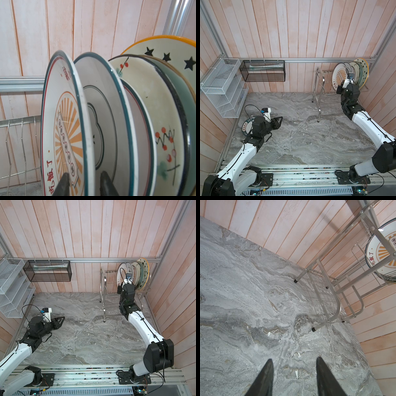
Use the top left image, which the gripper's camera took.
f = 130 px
fingertips to the sunburst plate near column 67, row 133, forward component along the gripper's axis only?
1. 0.030 m
2. 0.276 m
3. 0.131 m
4. 0.062 m
=> 4.
Does the sunburst plate near column 67, row 133 lie on the left-hand or right-hand side of the gripper?
1. left
2. right
=> 1.
